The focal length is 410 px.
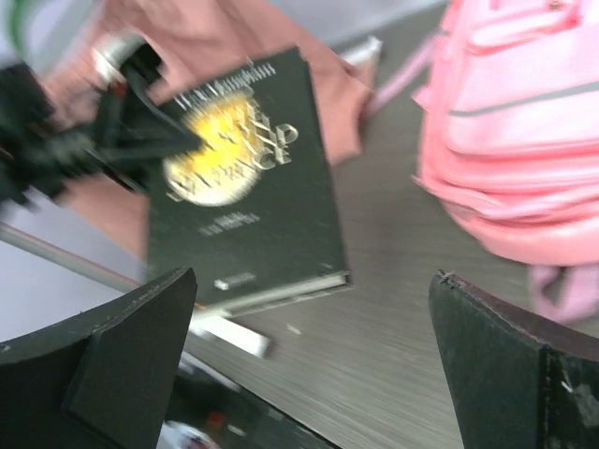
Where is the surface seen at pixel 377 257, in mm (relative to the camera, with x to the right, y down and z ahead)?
(102, 43, 522)

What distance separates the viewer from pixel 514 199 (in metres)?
0.347

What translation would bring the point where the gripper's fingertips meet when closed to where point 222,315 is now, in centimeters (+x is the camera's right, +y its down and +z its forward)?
(-5.6, 4.3, 13.0)

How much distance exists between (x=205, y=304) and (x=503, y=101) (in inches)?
13.56

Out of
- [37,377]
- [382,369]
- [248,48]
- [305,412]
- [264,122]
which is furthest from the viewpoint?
[248,48]

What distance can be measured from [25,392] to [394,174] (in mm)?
546

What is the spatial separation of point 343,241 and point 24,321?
2.309 ft

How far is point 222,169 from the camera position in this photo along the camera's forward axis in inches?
12.47

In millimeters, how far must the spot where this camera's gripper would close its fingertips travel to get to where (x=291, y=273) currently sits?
111

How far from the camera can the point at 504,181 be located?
0.366m

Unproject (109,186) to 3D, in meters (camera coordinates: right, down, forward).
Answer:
(-0.304, -0.060, 0.659)

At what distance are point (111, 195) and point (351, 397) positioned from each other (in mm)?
479

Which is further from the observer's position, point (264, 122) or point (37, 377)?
point (264, 122)

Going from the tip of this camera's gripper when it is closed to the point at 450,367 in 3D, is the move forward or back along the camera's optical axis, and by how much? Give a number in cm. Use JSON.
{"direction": "back", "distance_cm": 2.4}

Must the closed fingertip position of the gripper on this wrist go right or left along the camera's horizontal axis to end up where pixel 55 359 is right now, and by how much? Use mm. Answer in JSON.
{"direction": "left", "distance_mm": 47}

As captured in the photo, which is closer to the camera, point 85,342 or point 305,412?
point 85,342

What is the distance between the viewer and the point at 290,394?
0.517 meters

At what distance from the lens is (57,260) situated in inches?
21.61

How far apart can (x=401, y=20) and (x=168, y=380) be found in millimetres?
796

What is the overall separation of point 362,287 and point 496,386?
42.7cm

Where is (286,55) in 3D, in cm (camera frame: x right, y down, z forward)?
(-1.0, -14.3, 34.5)

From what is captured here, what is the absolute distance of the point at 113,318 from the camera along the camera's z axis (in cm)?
9.8

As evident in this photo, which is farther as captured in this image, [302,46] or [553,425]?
[302,46]

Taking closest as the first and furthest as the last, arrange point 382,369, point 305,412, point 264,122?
1. point 264,122
2. point 382,369
3. point 305,412

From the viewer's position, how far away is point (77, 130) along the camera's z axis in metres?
0.373

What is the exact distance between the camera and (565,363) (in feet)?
0.219

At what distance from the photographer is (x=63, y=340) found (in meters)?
0.083
